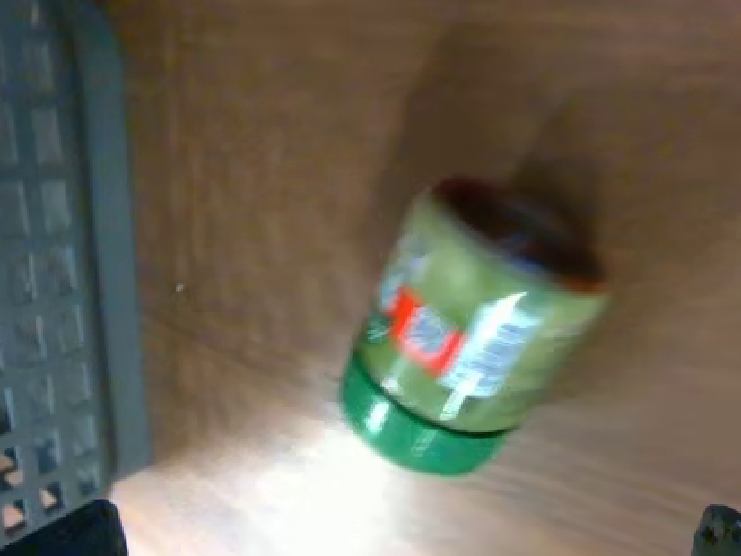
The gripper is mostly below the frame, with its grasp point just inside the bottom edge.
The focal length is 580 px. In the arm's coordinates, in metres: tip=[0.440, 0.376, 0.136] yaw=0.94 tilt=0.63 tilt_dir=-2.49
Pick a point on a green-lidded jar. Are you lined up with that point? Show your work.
Green-lidded jar: at (492, 287)
Where the gripper would land if it went straight down: (639, 333)
Gap right in the picture ≈ -0.027 m
Gap up in the picture ≈ 0.024 m
Picture right, in the arm's axes = (cos(yaw), sin(yaw)) = (cos(0.94), sin(0.94)) = (0.590, 0.808)
Picture up, in the arm's axes = (-sin(yaw), cos(yaw)) = (-0.808, 0.590)
Move = gap right * picture right + gap up * picture up = -0.027 * (0.590, 0.808) + 0.024 * (-0.808, 0.590) = (-0.035, -0.008) m
New position = tip + move = (0.440, 0.376) + (-0.035, -0.008) = (0.405, 0.368) m
Length of the move = sqrt((-0.035)^2 + (-0.008)^2) = 0.036 m
Lined up (within 0.02 m)? 0.036 >= 0.02, so no
